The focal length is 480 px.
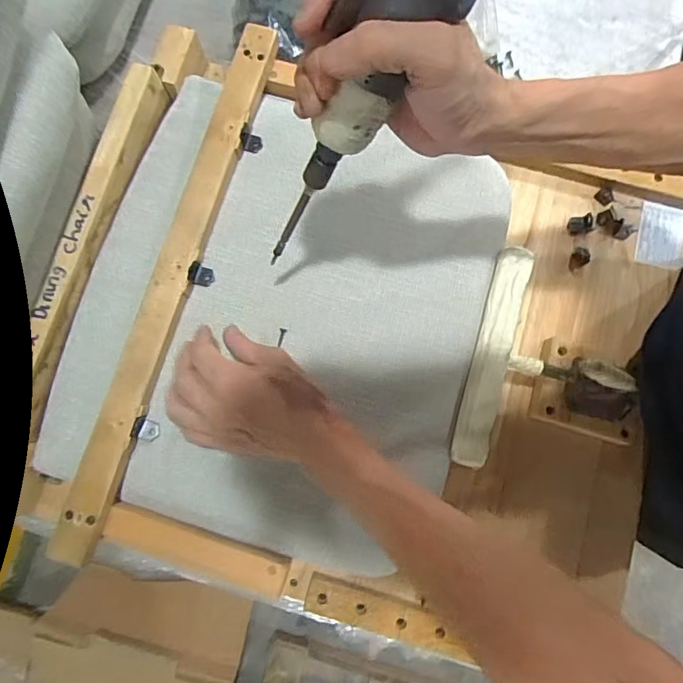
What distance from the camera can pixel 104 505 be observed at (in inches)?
16.47

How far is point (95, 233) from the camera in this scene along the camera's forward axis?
47.8 cm

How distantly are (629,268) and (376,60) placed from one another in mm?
425

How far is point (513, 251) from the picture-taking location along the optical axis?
1.508 ft

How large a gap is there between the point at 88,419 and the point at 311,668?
2.922ft

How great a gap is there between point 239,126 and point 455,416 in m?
0.35

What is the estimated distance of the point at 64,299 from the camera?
1.528ft

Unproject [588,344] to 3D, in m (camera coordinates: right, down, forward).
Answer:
(0.262, 0.003, 0.510)

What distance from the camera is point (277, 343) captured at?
450 millimetres

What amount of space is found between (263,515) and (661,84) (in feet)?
1.40

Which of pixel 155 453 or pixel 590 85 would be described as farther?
pixel 155 453

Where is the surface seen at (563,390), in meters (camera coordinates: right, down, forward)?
(0.220, 0.049, 0.478)

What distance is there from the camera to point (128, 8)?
1.874 ft

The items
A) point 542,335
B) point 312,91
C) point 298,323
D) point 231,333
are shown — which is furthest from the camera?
point 542,335

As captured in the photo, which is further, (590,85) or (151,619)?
(151,619)

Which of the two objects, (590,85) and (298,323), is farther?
(298,323)

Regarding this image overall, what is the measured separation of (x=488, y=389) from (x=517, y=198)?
0.23 metres

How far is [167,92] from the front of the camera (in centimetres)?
52.7

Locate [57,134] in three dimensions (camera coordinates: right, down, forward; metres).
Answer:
(-0.246, -0.180, 0.417)

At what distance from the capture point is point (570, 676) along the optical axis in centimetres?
22.5

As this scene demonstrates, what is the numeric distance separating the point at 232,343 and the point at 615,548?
41.8cm

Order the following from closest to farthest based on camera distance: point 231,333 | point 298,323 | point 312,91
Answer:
point 312,91, point 231,333, point 298,323

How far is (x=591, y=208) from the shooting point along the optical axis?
0.53 metres
